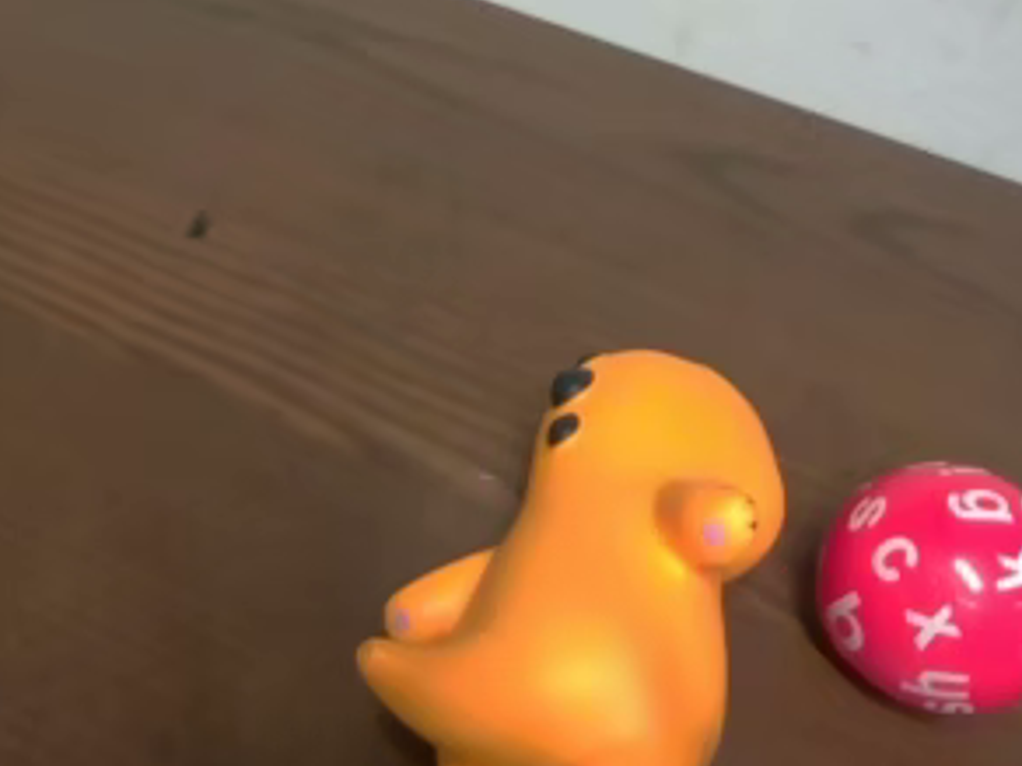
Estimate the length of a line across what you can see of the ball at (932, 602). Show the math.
Physical size ≈ 6.3 cm
Edge pixels: (901, 702), (974, 469)
Size in the image = √((974 - 901)² + (702 - 469)²) = 244 px
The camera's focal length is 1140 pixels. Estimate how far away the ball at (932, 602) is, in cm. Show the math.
Depth = focal length × physical size / size in the image = 1140 × 6.3 / 244 = 29.4 cm
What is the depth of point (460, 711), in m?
0.220
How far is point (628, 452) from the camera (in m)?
0.274
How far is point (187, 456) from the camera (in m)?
0.322
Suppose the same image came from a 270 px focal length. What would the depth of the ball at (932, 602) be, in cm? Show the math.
Depth = focal length × physical size / size in the image = 270 × 6.3 / 244 = 7.0 cm
